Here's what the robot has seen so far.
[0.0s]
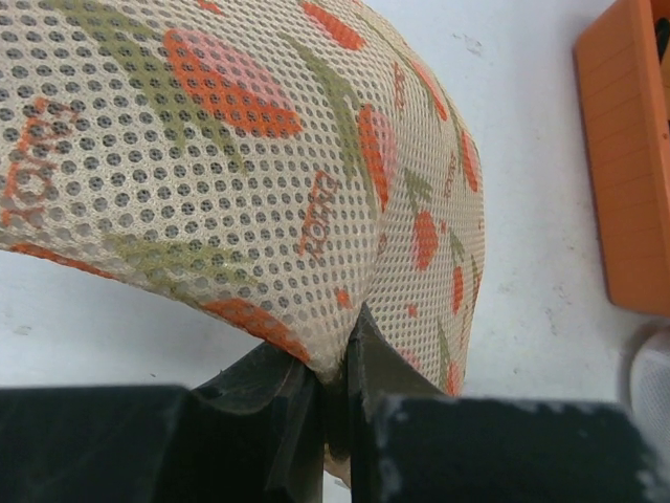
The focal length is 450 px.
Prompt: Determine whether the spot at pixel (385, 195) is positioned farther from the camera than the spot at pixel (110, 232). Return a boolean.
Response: true

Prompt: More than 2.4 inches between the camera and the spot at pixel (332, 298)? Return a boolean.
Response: true

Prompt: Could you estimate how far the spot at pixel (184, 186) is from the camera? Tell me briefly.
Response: The depth of the spot at pixel (184, 186) is 3.4 inches.

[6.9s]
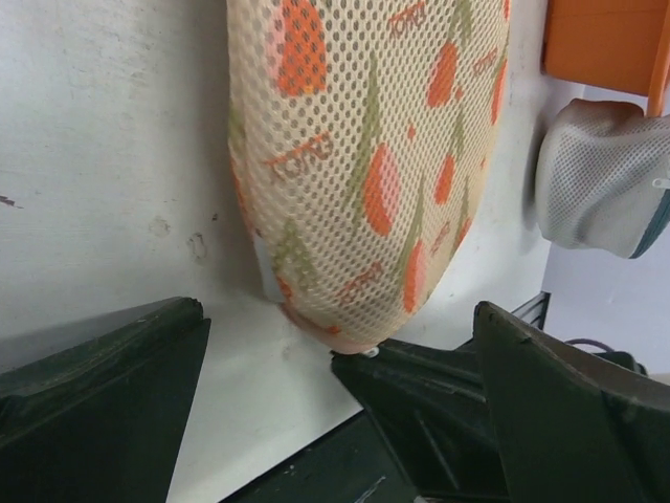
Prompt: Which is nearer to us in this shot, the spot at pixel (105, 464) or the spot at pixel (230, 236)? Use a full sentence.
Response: Between the spot at pixel (105, 464) and the spot at pixel (230, 236), the one that comes first in depth is the spot at pixel (105, 464).

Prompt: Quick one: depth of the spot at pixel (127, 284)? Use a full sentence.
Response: The scene depth at the spot at pixel (127, 284) is 5.2 inches.

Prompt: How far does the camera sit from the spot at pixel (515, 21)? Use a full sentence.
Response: The distance between the lens and the spot at pixel (515, 21) is 14.0 inches.

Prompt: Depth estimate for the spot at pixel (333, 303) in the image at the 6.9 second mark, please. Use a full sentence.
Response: The photo places the spot at pixel (333, 303) in the image at the 6.9 second mark at a depth of 6.1 inches.

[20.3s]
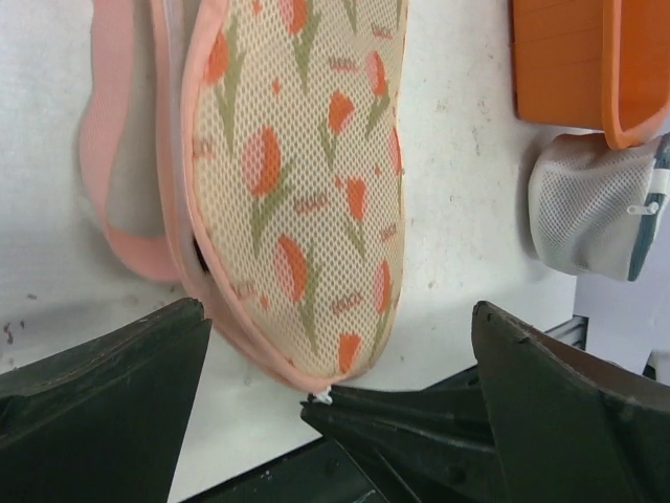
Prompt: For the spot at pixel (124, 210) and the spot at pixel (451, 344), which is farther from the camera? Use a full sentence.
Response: Of the two, the spot at pixel (124, 210) and the spot at pixel (451, 344), the farther is the spot at pixel (451, 344).

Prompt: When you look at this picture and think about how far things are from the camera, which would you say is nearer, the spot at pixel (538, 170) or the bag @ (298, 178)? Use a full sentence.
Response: Comparing the spot at pixel (538, 170) with the bag @ (298, 178), the nearer to the camera is the bag @ (298, 178).

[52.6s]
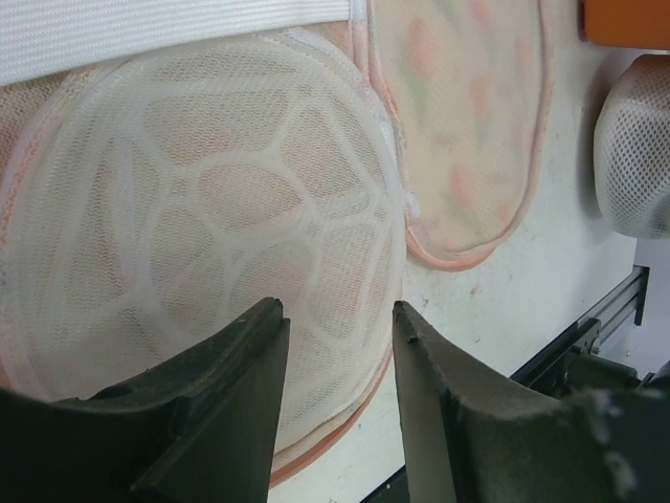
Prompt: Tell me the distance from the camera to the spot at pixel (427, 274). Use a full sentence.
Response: The spot at pixel (427, 274) is at a depth of 10.4 inches.

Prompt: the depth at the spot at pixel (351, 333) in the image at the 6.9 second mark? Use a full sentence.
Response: From the lens, the spot at pixel (351, 333) in the image at the 6.9 second mark is about 6.6 inches away.

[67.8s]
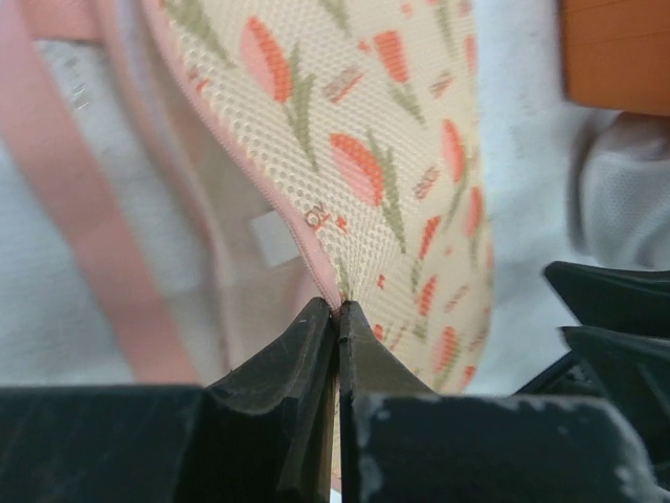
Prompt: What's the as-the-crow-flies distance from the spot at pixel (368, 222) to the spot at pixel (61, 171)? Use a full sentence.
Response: The spot at pixel (61, 171) lies at a distance from the spot at pixel (368, 222) of about 4.2 inches.

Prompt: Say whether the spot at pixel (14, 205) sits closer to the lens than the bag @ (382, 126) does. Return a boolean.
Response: true

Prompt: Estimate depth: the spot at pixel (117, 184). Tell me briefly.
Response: The depth of the spot at pixel (117, 184) is 6.7 inches.

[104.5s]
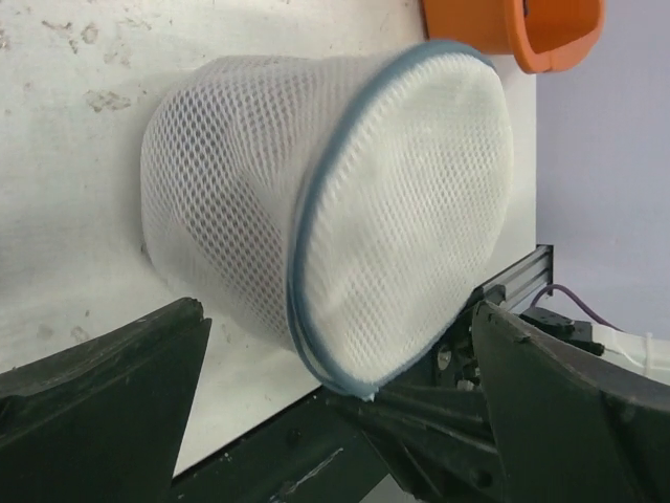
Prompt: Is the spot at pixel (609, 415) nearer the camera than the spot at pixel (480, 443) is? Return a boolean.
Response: true

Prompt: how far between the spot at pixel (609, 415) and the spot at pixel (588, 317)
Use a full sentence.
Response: Measured in 3D, the distance from the spot at pixel (609, 415) to the spot at pixel (588, 317) is 31.5 inches.

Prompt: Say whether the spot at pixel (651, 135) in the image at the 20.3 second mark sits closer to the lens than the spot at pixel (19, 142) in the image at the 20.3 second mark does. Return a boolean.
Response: false

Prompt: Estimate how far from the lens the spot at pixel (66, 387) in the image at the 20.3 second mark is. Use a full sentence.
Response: Seen from the camera, the spot at pixel (66, 387) in the image at the 20.3 second mark lies at a depth of 3.1 inches.

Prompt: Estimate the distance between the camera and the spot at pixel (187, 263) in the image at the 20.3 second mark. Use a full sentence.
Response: The estimated depth of the spot at pixel (187, 263) in the image at the 20.3 second mark from the camera is 7.1 inches.

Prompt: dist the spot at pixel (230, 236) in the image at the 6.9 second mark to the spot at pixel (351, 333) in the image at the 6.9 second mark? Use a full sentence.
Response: As the crow flies, the spot at pixel (230, 236) in the image at the 6.9 second mark to the spot at pixel (351, 333) in the image at the 6.9 second mark is 2.2 inches.

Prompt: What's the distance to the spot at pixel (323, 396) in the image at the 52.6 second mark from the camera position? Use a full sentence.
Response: Relative to the camera, the spot at pixel (323, 396) in the image at the 52.6 second mark sits at a depth of 7.1 inches.

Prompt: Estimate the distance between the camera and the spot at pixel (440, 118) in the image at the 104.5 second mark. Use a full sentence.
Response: From the lens, the spot at pixel (440, 118) in the image at the 104.5 second mark is about 7.5 inches away.

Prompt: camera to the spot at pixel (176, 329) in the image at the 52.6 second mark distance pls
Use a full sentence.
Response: The z-distance from the camera to the spot at pixel (176, 329) in the image at the 52.6 second mark is 6.1 inches.

